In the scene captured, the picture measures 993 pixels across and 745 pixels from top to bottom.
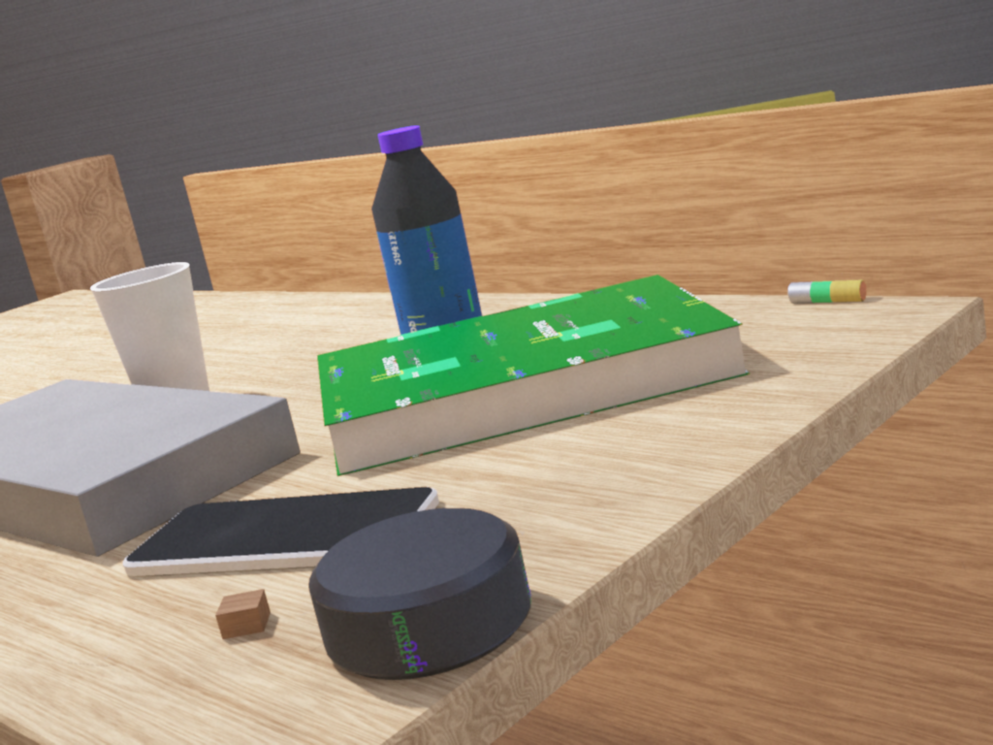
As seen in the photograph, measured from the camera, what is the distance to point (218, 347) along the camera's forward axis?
3.508 ft

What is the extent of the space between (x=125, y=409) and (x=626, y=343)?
323mm

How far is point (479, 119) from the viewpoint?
3032mm

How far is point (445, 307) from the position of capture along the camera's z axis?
866mm

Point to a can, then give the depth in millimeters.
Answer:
(420, 593), 443 millimeters

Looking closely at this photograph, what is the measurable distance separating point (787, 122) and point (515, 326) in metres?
0.391

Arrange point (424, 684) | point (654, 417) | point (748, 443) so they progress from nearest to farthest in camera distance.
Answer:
point (424, 684), point (748, 443), point (654, 417)

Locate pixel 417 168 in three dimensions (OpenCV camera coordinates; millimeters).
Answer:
(-56, -143, 852)

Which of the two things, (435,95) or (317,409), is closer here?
(317,409)

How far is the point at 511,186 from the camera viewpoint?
1.290 m

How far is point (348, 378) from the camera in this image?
759 mm

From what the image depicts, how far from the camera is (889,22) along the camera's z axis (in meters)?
2.735

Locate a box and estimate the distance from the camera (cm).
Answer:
[128, 457], 67.4 cm

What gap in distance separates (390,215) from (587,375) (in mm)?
229

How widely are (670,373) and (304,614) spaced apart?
0.277 meters

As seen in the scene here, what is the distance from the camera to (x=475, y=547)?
0.470m

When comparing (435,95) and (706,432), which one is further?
(435,95)

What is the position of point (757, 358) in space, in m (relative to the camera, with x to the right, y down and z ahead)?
(0.159, -0.009, 0.737)

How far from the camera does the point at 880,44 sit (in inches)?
108.41
